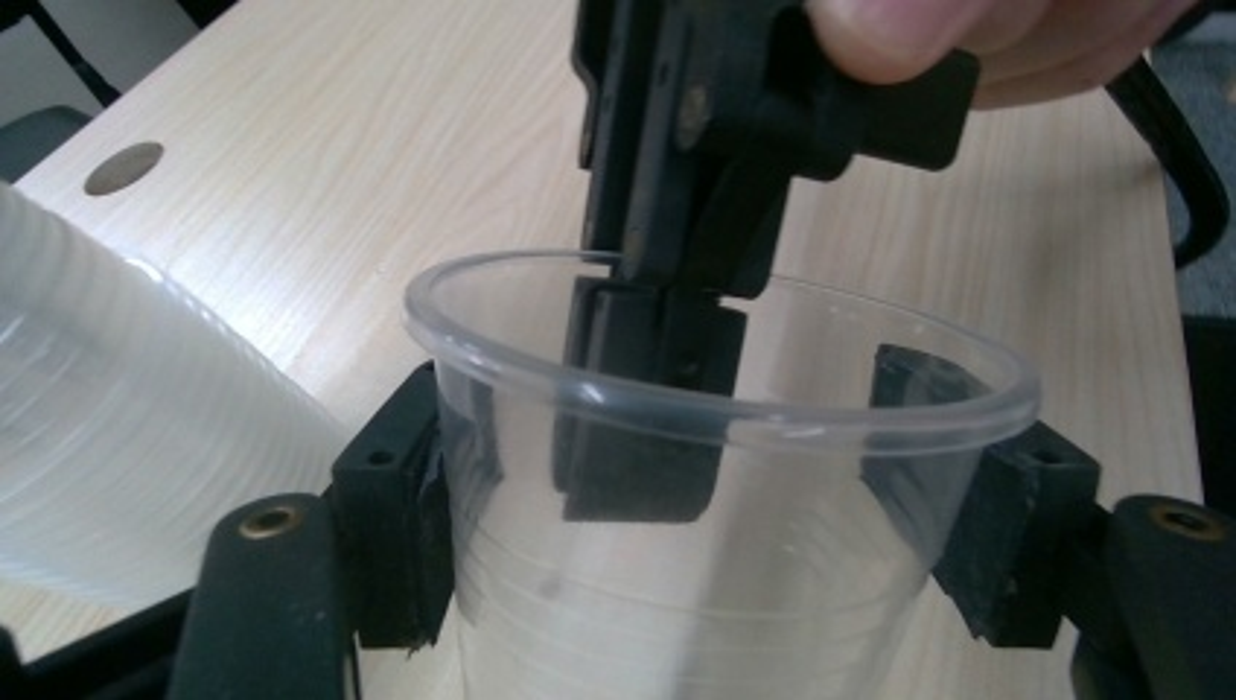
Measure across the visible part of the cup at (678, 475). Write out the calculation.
Real size ~ 5.8 cm
Opposite edges: (450, 475), (969, 475)
Apparent size = 969 - 450 = 519 px
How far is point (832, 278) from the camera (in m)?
0.219
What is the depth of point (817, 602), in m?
0.066
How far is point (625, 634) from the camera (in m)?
0.067
